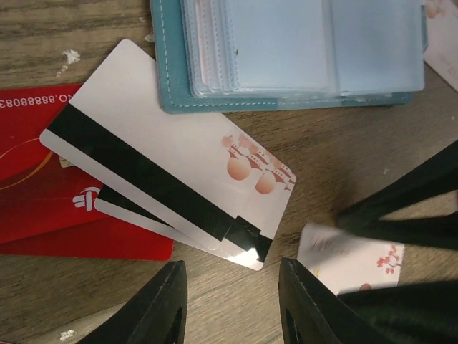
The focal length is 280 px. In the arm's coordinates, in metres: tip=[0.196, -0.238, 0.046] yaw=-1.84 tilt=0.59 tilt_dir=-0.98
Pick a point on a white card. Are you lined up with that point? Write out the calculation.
White card: pixel (348, 263)
Spot straight below the gripper: (200, 249)
Offset right in the picture ≈ 0.092 m
Offset up in the picture ≈ -0.019 m
Picture right, in the arm's axes = (cos(yaw), sin(yaw)) = (cos(-1.84), sin(-1.84)) = (-0.266, -0.964)
Picture up, in the arm's axes = (-sin(yaw), cos(yaw)) = (0.964, -0.266)
Move = offset right · picture right + offset up · picture up = 0.092 · (-0.266, -0.964) + (-0.019) · (0.964, -0.266) = (-0.043, -0.084) m
New position = tip + move = (0.196, -0.238) + (-0.043, -0.084) = (0.153, -0.322) m
Length of the move = √((-0.043)² + (-0.084)²) = 0.094 m
Lined up (within 0.02 m)? 0.094 ≥ 0.02, so no
